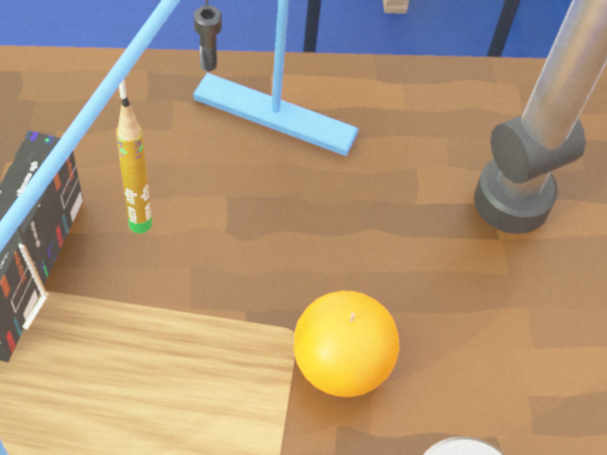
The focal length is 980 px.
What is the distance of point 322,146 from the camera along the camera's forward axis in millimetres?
927

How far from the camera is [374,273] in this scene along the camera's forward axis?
0.858m

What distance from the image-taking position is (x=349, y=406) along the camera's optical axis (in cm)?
78.8

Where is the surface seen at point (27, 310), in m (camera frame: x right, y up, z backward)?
(-0.227, -0.068, -0.802)

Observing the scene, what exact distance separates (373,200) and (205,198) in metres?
0.154

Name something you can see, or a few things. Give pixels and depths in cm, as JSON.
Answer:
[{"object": "bolt", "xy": [208, 34], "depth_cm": 64.3}, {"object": "marker", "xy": [134, 170], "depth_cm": 61.4}, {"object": "box", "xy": [9, 273], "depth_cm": 74.1}, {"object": "hex key", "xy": [39, 284], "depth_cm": 54.9}]

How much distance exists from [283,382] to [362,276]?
0.408ft

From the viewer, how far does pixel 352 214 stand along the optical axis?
0.891 meters

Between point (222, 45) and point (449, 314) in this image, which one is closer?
point (449, 314)

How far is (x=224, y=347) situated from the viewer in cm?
80.8

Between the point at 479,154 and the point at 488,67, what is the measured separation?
0.376 feet

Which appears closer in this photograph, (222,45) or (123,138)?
(123,138)

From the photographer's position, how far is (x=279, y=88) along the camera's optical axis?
90.6cm

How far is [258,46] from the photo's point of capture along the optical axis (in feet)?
7.220

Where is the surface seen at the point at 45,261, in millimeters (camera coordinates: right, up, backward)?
(-216, -28, -814)

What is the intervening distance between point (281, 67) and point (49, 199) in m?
0.241

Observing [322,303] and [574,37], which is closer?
[574,37]

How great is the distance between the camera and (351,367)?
0.737 meters
